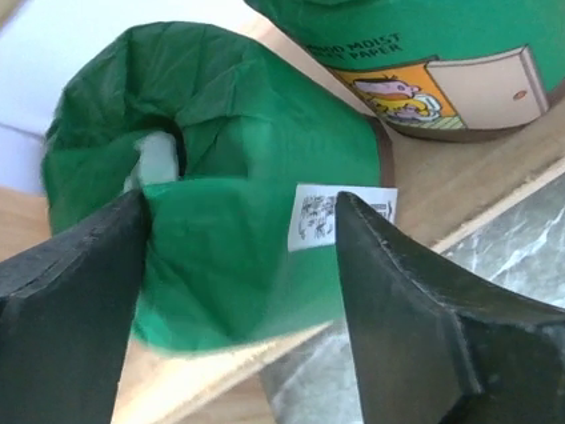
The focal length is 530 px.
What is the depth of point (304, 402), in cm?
46.1
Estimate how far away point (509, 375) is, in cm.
5.0
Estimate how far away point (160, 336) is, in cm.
14.4
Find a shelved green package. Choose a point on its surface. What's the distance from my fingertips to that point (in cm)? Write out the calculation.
Where the fingertips would meet: at (239, 206), depth ≈ 14.9 cm
Shelved green package: at (257, 131), depth ≈ 15.1 cm
Forward = object depth - fingertip depth = 15.1 - 14.9 = 0.2 cm
Right of the fingertips ≈ 0.5 cm
Down from the fingertips ≈ -2.1 cm
Straight-line distance = sqrt(forward^2 + right^2 + down^2) = sqrt(0.2^2 + 0.5^2 + (-2.1)^2) = 2.2 cm
